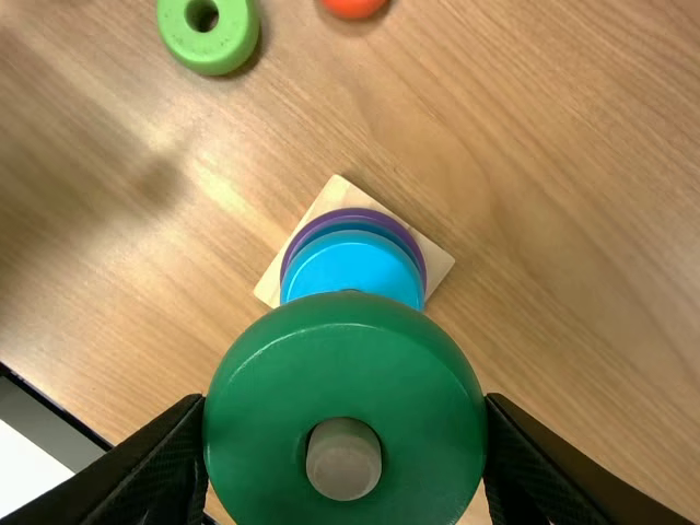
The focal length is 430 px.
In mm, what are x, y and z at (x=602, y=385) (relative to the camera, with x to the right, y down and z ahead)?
(167, 78, 271)

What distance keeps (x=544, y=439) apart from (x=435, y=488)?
2.7 centimetres

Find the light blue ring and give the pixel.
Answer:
(352, 268)

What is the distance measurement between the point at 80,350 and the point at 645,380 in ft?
1.191

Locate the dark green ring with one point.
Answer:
[345,372]

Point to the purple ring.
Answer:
[350, 212]

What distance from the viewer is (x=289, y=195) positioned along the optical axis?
0.252m

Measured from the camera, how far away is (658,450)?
0.914 ft

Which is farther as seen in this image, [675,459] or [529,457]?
[675,459]

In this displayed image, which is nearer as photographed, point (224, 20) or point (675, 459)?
point (224, 20)

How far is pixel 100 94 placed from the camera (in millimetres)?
243

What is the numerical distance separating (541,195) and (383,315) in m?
0.205

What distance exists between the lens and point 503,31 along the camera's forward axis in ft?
0.766

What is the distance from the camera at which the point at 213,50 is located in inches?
8.65

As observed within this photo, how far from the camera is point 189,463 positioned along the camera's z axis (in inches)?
3.36

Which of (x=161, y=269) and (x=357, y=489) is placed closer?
(x=357, y=489)

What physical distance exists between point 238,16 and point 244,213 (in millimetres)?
104

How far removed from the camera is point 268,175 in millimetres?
250

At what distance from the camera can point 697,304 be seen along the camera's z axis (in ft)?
0.855

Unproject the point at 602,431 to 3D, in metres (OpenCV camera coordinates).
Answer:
(0.171, 0.110, 0.277)
